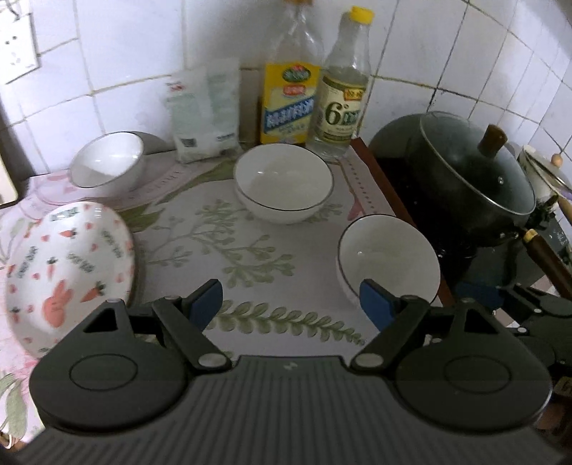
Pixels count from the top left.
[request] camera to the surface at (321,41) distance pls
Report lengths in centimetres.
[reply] 29.6 cm
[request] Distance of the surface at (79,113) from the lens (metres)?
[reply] 0.295 m
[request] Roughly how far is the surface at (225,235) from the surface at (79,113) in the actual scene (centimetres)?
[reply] 31.4 cm
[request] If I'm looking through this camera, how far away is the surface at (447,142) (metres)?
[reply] 0.396 m
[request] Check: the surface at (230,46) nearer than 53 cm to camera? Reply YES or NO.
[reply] YES
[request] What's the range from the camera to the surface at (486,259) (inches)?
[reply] 16.7 in
